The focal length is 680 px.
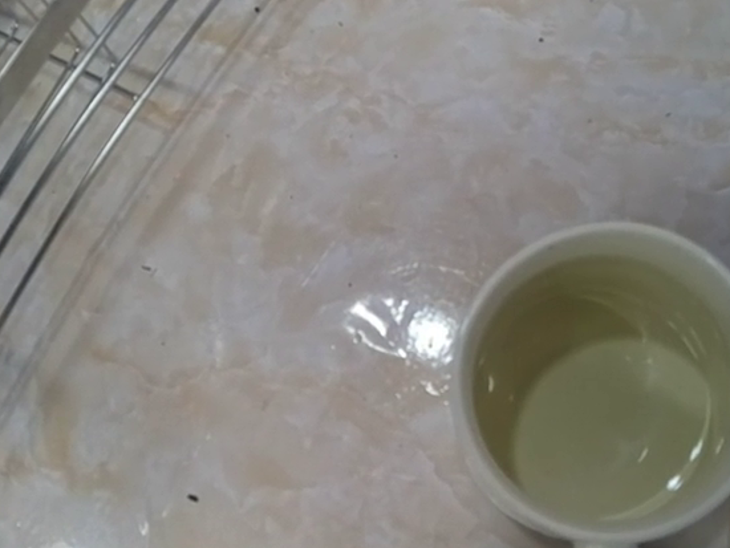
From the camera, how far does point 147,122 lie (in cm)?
34.5

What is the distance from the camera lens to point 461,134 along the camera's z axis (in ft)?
0.985

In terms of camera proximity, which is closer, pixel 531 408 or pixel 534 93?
pixel 531 408

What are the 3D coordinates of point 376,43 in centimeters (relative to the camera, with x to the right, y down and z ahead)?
(0.5, -11.4, 32.6)

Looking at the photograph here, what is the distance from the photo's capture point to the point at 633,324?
0.255 meters

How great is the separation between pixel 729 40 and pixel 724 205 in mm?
85

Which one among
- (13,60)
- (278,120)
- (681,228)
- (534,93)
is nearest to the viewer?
(13,60)

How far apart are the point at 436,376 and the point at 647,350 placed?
0.085 metres

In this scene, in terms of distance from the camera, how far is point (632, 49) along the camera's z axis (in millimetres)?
293

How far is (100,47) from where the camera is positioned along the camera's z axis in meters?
0.371

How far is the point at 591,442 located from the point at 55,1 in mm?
264

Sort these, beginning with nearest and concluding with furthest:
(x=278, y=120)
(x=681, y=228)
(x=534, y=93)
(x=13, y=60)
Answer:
(x=13, y=60) < (x=681, y=228) < (x=534, y=93) < (x=278, y=120)

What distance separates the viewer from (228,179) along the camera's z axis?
1.056ft

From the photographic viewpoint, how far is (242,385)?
29.0 cm

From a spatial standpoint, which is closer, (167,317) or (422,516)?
(422,516)

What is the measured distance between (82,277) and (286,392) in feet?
0.413

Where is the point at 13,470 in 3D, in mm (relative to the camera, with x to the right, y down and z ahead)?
(-173, 96, 305)

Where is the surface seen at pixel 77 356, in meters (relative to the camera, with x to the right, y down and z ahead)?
(-0.140, 0.040, 0.314)

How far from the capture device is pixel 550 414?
0.840ft

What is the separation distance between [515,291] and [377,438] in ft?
0.342

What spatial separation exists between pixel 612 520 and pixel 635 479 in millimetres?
18

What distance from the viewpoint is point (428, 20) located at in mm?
323

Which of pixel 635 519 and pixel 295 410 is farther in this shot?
pixel 295 410
